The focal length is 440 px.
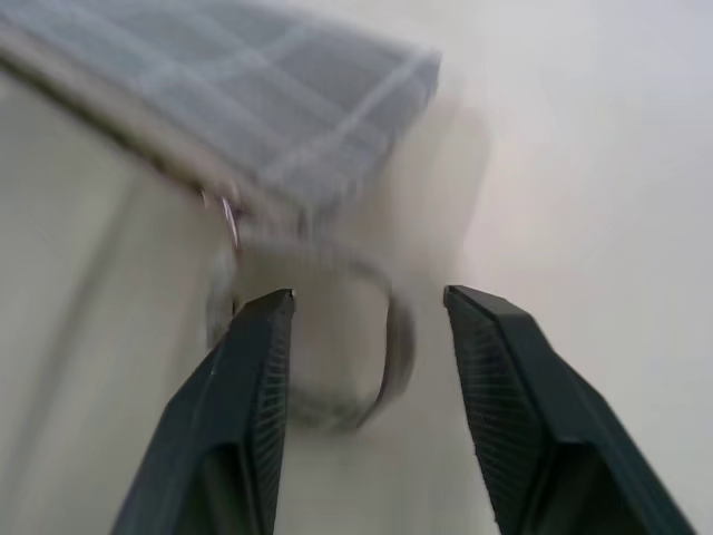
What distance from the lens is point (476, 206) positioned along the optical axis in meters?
0.16

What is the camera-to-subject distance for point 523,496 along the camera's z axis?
63 mm

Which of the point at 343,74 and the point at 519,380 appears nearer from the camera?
the point at 519,380

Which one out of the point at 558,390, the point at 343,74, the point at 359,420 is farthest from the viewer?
the point at 343,74

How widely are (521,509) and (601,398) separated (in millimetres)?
20

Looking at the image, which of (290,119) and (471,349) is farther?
(290,119)

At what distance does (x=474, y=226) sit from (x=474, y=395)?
8.1cm

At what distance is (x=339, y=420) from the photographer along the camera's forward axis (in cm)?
9.1

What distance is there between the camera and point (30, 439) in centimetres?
10.8

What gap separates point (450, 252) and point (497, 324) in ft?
0.23

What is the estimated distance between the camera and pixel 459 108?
189mm

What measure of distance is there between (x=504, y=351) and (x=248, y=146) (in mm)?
71

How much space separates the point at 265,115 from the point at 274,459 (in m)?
0.08

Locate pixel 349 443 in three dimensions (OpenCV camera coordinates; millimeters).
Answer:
(0, 35, 87)

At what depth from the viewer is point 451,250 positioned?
0.466 ft

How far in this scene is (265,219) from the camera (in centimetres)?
9.7

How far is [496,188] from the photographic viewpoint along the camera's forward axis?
162 mm

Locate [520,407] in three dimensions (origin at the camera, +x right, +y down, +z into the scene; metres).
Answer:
(0.024, 0.020, 0.063)

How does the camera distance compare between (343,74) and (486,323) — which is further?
(343,74)

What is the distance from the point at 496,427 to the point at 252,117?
0.292ft

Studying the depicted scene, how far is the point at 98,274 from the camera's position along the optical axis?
0.14 meters

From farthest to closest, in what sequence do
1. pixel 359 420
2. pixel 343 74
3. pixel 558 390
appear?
pixel 343 74, pixel 359 420, pixel 558 390

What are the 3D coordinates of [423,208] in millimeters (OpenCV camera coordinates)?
(25, -20, 154)
